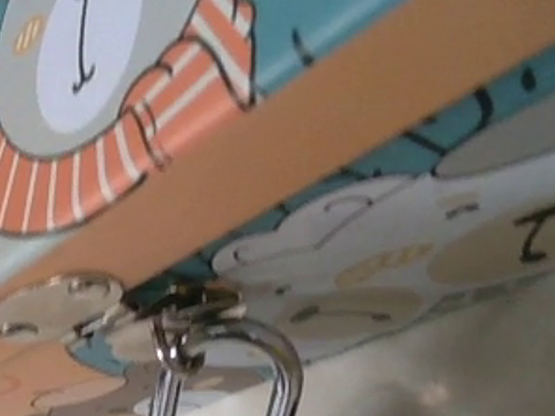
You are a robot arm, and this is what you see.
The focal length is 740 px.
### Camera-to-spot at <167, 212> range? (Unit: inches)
around 2.9 inches

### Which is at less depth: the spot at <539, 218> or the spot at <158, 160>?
the spot at <158, 160>

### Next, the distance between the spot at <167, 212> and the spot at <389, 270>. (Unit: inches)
around 1.6 inches

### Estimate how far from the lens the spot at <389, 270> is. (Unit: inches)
around 4.1 inches

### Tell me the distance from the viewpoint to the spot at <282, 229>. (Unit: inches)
around 3.4 inches

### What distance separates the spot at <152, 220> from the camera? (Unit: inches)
around 2.9 inches

